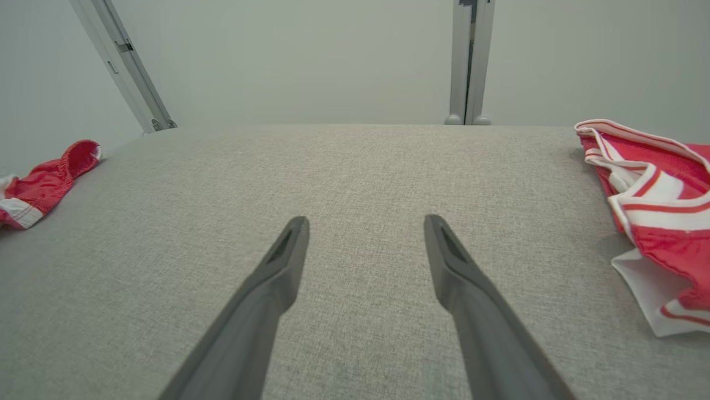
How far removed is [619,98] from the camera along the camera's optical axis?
1.901 feet

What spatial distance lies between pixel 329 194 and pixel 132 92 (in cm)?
96.5

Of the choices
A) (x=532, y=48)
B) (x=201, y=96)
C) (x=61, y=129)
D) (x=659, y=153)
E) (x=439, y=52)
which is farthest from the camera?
(x=201, y=96)

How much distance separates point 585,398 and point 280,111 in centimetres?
89.2

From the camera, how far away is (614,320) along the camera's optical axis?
0.492 ft

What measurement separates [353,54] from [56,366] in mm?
729

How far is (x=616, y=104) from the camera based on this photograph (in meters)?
0.587

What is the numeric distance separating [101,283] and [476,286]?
0.290 m

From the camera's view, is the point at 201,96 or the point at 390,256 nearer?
the point at 390,256

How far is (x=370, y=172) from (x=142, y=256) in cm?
21.9

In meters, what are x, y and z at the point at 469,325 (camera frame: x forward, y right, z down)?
(0.070, 0.028, 0.031)

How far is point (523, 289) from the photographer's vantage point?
0.171m

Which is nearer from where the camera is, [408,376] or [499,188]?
[408,376]

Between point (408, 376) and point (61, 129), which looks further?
point (61, 129)

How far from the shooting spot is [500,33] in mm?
582

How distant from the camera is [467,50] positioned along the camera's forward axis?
62.6 centimetres

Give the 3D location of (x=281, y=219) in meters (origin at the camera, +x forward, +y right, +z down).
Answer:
(0.254, -0.064, 0.017)

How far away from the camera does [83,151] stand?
43.7cm

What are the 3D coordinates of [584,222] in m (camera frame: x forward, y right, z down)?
(0.205, 0.165, 0.016)

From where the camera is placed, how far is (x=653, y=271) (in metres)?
0.152

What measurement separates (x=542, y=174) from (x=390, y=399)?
22.4cm

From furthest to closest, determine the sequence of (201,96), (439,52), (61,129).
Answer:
(201,96) → (61,129) → (439,52)

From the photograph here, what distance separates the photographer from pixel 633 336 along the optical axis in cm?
14.2
